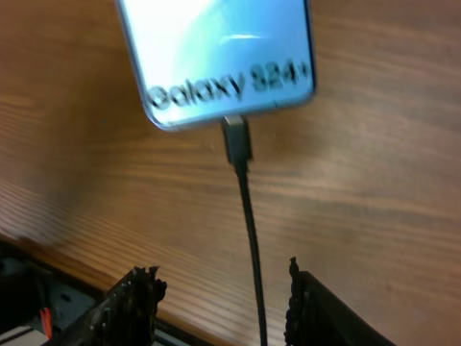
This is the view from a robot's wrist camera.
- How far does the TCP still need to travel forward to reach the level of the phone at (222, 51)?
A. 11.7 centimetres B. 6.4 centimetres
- B
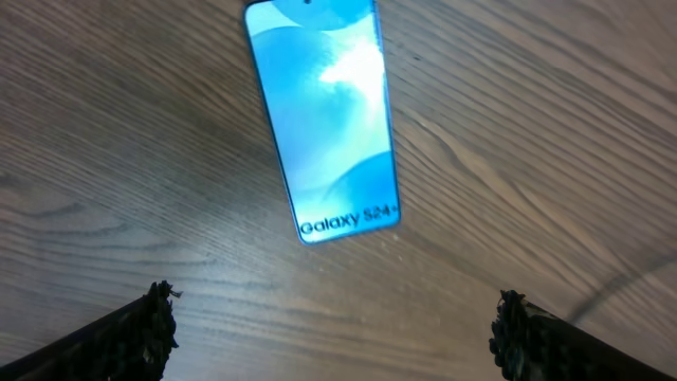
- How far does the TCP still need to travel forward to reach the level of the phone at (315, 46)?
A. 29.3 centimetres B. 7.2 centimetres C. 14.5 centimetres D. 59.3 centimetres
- C
